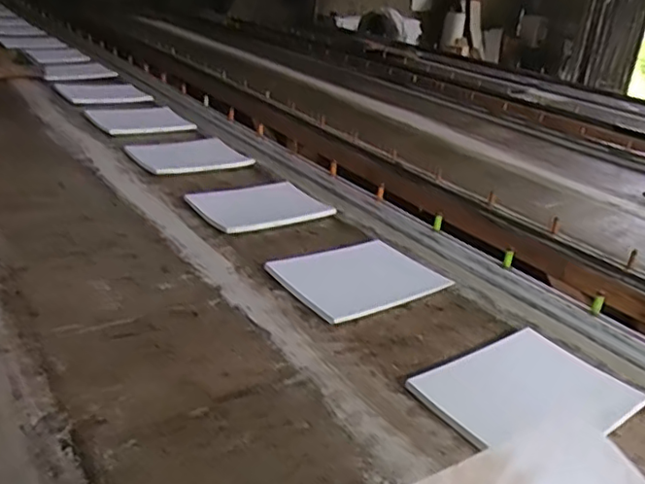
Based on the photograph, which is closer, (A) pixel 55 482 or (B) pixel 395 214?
(A) pixel 55 482

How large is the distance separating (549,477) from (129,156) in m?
1.502

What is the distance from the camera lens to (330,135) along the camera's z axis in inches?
88.37

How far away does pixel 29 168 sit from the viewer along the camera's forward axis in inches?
57.67

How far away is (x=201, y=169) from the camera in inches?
61.40

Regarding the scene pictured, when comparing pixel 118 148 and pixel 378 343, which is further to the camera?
pixel 118 148

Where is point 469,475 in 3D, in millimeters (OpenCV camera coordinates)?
(97, 153, 387)

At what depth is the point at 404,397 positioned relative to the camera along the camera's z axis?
0.808 m

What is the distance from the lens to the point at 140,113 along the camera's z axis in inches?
74.76

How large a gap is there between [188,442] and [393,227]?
2.513 feet

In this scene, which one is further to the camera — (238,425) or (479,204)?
(479,204)

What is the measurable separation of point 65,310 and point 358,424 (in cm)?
48.7

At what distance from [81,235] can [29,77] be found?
1.418 metres

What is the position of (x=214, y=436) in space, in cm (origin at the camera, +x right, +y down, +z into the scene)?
(-12.7, 22.9, 71.0)

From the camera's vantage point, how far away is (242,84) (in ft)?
9.285

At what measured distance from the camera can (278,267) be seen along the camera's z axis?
3.564ft

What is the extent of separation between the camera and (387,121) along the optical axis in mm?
2159

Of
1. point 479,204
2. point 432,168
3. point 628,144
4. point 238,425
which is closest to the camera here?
point 238,425

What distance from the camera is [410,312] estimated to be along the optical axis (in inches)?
39.26

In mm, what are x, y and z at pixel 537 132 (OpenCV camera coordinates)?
(869, -441, 2369)

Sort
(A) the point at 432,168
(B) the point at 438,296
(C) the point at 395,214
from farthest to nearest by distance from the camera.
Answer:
(A) the point at 432,168 > (C) the point at 395,214 > (B) the point at 438,296

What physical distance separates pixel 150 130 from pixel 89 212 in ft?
1.827

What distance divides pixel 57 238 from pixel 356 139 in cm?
120.4
